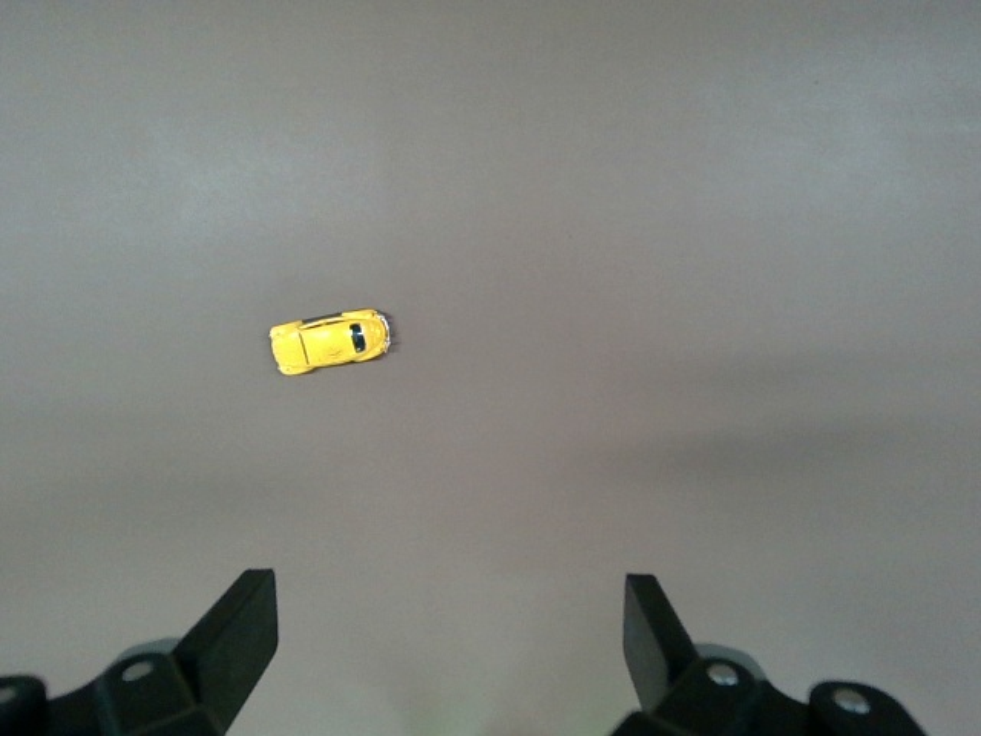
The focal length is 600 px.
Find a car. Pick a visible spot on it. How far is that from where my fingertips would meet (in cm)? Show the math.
Where the fingertips would meet: at (455, 586), depth ~ 16.4 cm
Car: at (330, 345), depth ~ 51.6 cm
Forward = object depth - fingertip depth = 51.6 - 16.4 = 35.2 cm
Right of the fingertips ~ -13.2 cm
Down from the fingertips ~ -8.1 cm
Distance = sqrt(forward**2 + right**2 + down**2) = sqrt(35.2**2 + (-13.2)**2 + (-8.1)**2) = 38.5 cm
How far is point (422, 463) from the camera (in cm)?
57.8
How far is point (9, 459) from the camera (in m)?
0.58
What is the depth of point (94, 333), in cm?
55.4
